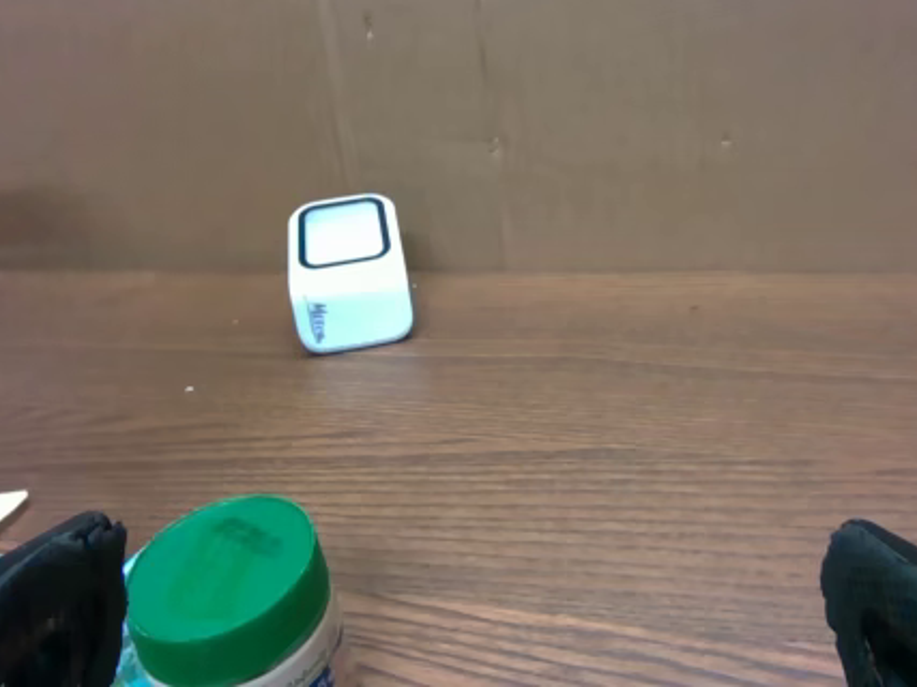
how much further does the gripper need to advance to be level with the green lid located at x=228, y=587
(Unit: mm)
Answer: 96 millimetres
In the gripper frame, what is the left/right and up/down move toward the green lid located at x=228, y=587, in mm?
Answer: 88 millimetres to the left and 111 millimetres down
